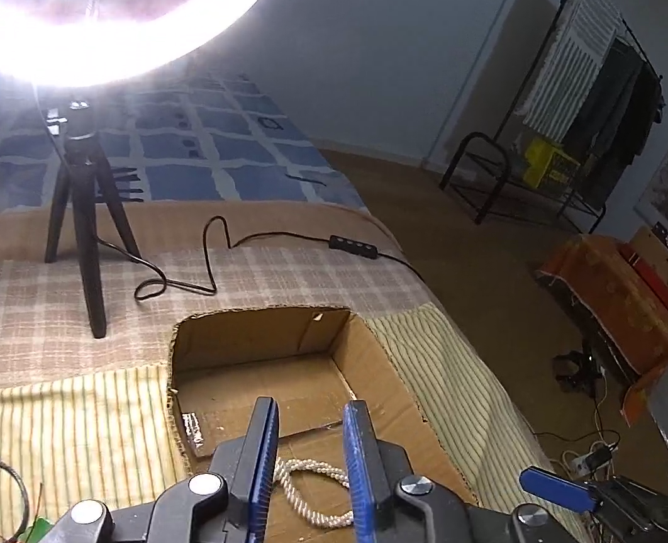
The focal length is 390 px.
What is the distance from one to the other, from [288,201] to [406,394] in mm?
387

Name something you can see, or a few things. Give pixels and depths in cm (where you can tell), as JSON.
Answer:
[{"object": "black tripod", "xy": [81, 229], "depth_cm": 27.3}, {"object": "thick pearl necklace", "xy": [307, 491]}, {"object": "green pendant", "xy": [22, 542], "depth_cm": 14.3}, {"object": "clothes rack", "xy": [589, 103], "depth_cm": 169.8}]

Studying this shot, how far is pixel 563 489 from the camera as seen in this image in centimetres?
18.6

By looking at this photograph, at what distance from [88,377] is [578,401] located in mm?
1298

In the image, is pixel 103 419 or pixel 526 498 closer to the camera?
pixel 103 419

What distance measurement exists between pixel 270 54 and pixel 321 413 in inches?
59.73

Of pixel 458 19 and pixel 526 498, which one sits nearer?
pixel 526 498

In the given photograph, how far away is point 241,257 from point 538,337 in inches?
46.15

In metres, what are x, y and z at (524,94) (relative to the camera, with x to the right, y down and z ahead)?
(0.918, -0.867, 1.571)

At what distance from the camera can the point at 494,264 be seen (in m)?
1.530

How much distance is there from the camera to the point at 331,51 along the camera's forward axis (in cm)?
150.8

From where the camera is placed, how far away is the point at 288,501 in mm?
244

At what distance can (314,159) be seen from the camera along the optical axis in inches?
32.53

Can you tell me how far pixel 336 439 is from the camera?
0.988 feet

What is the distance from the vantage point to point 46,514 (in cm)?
16.8

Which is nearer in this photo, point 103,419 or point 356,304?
point 103,419

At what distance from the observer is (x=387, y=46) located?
1.579 m

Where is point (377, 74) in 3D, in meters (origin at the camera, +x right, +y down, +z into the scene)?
(0.214, -0.937, 1.671)
